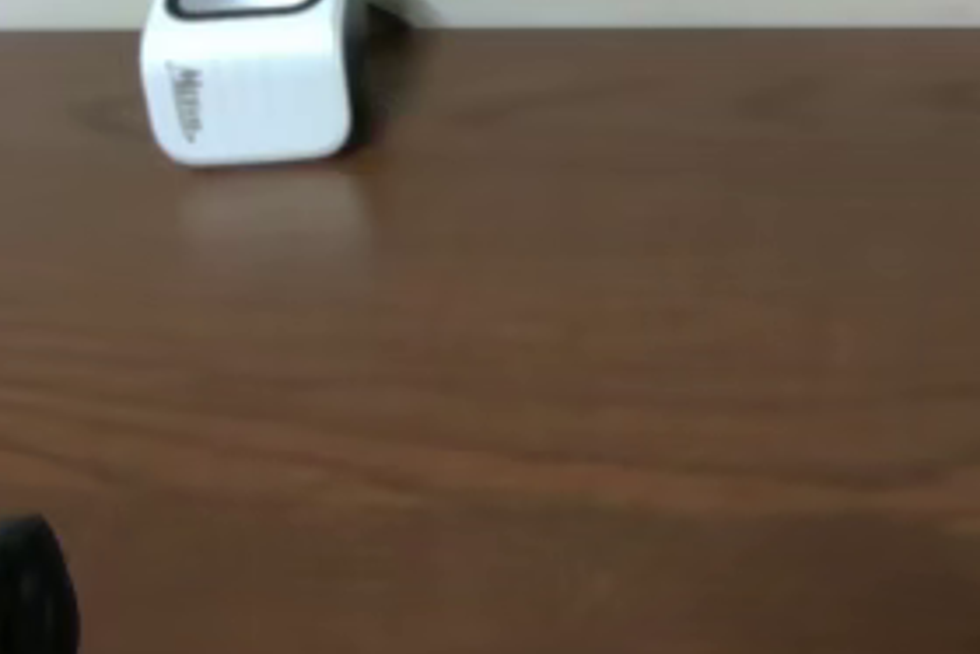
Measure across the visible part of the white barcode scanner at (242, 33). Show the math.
Physical size ≈ 9.2 cm
Edges: (145, 33), (362, 33)
Apparent size = 362 - 145 = 217 px
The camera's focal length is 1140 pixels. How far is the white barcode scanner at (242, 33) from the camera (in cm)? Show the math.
Depth = focal length * physical size / apparent size = 1140 * 9.2 / 217 = 48.3 cm
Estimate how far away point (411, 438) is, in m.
0.357
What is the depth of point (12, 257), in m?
0.453
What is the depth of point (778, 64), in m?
0.584
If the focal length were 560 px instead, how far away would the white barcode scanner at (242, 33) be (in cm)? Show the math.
Depth = focal length * physical size / apparent size = 560 * 9.2 / 217 = 23.7 cm
